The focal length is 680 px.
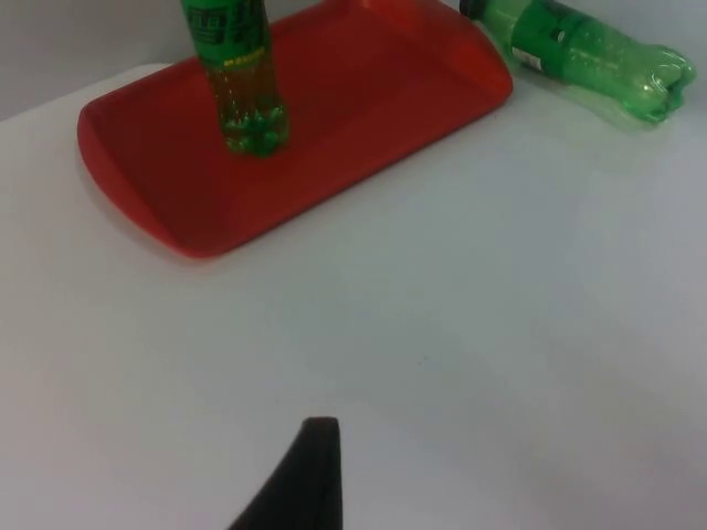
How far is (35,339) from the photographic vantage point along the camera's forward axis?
50.2 centimetres

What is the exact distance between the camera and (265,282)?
1.703 feet

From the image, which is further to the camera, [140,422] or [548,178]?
[548,178]

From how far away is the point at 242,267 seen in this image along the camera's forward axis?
0.530 m

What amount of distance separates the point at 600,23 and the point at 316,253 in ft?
1.087

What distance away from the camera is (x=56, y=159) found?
636 mm

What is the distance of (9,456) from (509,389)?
12.88 inches

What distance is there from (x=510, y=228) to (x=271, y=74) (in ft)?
0.768

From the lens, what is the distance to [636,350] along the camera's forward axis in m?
0.454

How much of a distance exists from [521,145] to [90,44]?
1.425 feet

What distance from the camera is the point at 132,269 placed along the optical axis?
0.538 m

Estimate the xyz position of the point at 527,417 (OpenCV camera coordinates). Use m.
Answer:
(0.107, 0.089, 0.429)

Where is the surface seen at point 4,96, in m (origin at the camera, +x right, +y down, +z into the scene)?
(-0.345, -0.177, 0.669)

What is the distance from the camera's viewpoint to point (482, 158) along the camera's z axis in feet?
1.931

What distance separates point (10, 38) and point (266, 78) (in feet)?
0.867

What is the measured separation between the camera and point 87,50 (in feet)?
2.239

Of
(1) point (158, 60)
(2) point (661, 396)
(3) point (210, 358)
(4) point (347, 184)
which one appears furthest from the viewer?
(1) point (158, 60)

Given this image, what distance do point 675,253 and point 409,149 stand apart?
230 mm

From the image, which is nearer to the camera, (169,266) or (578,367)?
(578,367)

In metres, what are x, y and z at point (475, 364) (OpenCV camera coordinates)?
(0.079, 0.059, 0.457)

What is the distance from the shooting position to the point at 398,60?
68.9cm

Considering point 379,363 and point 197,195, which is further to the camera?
point 197,195

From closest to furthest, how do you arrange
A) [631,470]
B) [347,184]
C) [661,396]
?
[631,470] → [661,396] → [347,184]
